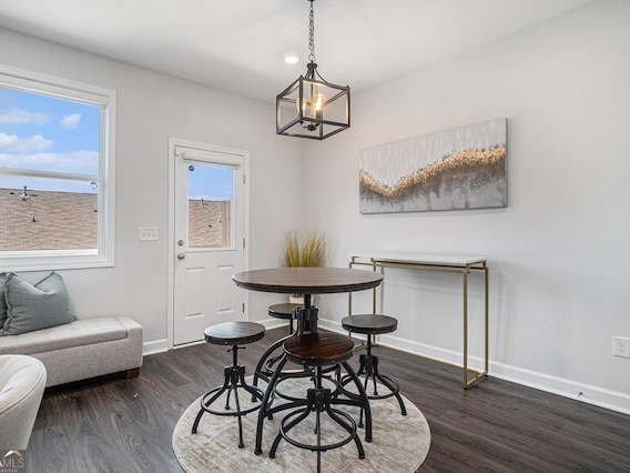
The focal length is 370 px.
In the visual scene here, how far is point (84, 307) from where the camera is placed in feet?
10.5

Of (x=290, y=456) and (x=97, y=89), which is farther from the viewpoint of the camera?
(x=97, y=89)

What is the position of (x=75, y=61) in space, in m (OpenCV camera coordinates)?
(-2.08, -1.52, 3.17)

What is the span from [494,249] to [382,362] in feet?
4.52

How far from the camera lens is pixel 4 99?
115 inches

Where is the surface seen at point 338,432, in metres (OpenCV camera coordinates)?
(0.14, 1.13, 2.12)

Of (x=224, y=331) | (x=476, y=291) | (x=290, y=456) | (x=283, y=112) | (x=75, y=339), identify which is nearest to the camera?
(x=290, y=456)

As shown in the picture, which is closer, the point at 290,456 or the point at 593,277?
the point at 290,456

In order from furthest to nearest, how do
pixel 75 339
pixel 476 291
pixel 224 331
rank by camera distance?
pixel 476 291
pixel 75 339
pixel 224 331

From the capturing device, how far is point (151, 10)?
2.62 m

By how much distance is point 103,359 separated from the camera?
9.12 feet

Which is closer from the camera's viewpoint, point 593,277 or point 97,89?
point 593,277

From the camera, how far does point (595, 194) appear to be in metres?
2.55

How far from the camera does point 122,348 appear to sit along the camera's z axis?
9.43 feet

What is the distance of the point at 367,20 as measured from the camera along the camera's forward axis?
2745 mm

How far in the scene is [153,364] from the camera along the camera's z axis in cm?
326

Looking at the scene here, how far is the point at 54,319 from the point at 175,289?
111 cm

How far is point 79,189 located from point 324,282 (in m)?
2.58

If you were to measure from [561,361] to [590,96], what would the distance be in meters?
1.89

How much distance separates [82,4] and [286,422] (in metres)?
3.12

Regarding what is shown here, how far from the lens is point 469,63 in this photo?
3213 mm

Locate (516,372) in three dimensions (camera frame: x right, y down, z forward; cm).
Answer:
(158, 107, 291)

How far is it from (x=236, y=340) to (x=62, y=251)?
6.98 feet
